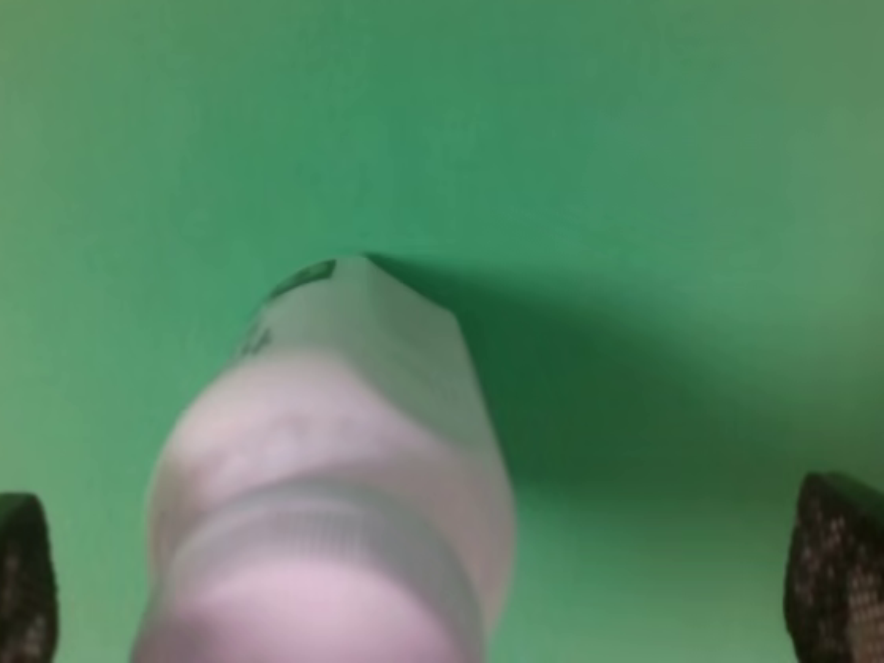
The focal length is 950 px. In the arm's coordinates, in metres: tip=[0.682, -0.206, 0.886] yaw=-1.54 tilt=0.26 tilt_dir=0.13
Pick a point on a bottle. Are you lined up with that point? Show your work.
Bottle: at (348, 458)
Where the gripper would land: (411, 534)
Offset right in the picture: about -0.008 m
Offset up in the picture: about 0.008 m
Picture right, in the arm's axes = (cos(yaw), sin(yaw)) = (cos(-1.54), sin(-1.54)) = (0.031, -1.000)
Picture up, in the arm's axes = (-sin(yaw), cos(yaw)) = (1.000, 0.031)
Move = offset right * picture right + offset up * picture up = -0.008 * (0.031, -1.000) + 0.008 * (1.000, 0.031) = (0.008, 0.008) m
New position = tip + move = (0.682, -0.206) + (0.008, 0.008) = (0.690, -0.198) m
Length of the move = sqrt(0.008^2 + 0.008^2) = 0.011 m
Lined up (within 0.02 m)? 0.011 < 0.02, so yes
